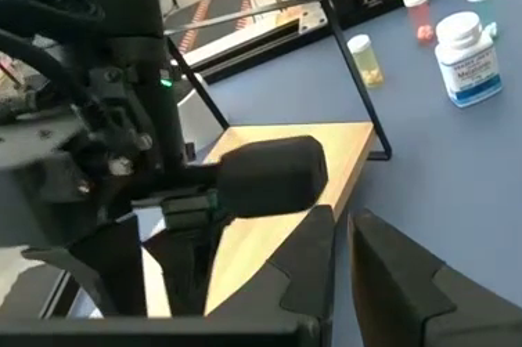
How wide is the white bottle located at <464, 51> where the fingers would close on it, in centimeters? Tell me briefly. Side to side, the width of the white bottle located at <464, 51> is about 5.2cm.
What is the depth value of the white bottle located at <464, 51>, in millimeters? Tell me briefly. The distance between the lens and the white bottle located at <464, 51> is 417mm.
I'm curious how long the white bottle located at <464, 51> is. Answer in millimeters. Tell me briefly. The overall length of the white bottle located at <464, 51> works out to 89mm.
